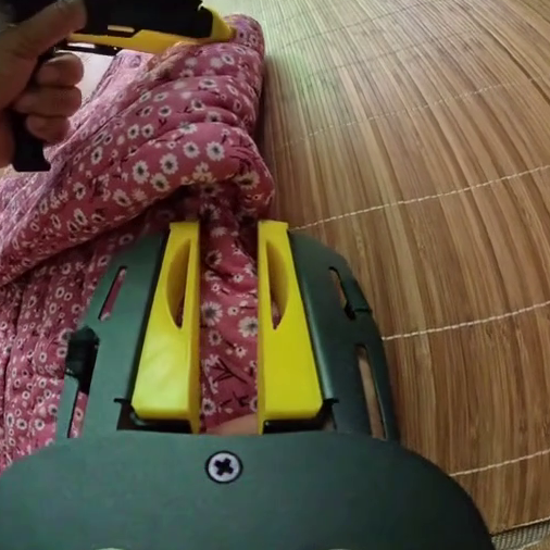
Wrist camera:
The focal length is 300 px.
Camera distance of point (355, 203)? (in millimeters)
173mm
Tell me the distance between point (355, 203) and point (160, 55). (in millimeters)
186mm
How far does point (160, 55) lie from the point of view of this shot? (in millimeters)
185mm
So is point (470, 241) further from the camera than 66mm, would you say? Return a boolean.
True
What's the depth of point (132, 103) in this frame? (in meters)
0.162m
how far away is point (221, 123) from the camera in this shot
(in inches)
5.7in
